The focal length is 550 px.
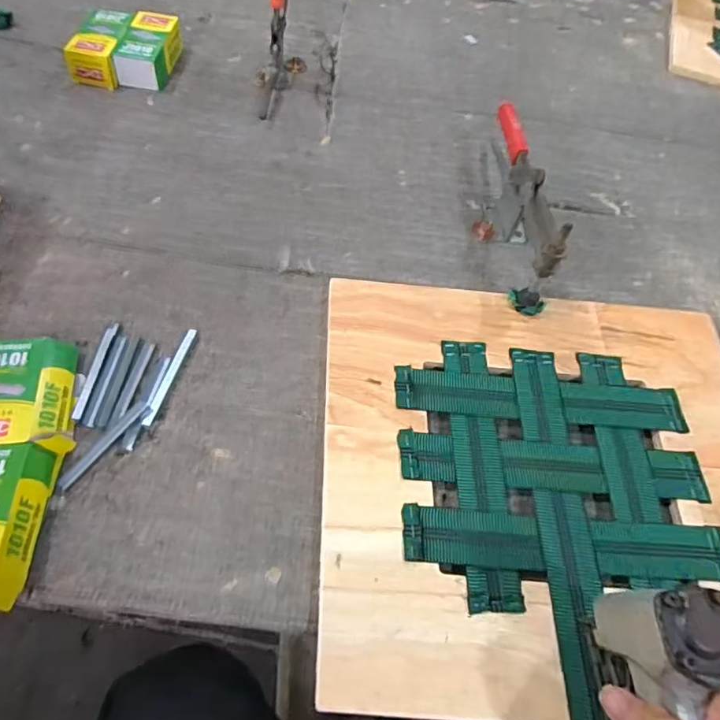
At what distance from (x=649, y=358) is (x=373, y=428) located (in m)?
0.316

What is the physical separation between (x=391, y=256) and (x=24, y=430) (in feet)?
1.406

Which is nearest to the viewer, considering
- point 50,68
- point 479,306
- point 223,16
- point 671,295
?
point 479,306

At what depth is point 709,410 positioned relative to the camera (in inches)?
23.23

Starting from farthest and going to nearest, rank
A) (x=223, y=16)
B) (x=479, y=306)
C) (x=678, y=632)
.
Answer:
(x=223, y=16) → (x=479, y=306) → (x=678, y=632)

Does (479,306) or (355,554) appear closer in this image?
(355,554)

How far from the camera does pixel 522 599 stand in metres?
0.477

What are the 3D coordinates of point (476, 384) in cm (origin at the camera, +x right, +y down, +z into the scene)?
(11.8, 2.3, 57.7)

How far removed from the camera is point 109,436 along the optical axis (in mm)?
503

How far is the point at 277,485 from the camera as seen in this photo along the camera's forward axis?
1.665 ft

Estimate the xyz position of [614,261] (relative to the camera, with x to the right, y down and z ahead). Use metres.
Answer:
(0.315, -0.124, 0.696)

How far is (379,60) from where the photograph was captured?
2.829ft

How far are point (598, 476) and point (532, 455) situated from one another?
2.48 inches

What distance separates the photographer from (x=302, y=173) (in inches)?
28.06

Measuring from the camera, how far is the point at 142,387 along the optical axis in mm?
533

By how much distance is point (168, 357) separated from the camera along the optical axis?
1.814ft

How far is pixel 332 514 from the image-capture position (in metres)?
0.492

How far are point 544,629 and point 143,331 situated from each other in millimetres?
460

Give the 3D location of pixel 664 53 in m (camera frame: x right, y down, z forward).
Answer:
(0.534, -0.542, 0.962)

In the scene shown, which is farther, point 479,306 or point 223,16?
point 223,16

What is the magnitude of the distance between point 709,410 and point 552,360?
161 mm

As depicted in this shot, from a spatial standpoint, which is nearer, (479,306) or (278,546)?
(278,546)

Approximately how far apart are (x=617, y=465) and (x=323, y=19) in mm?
838
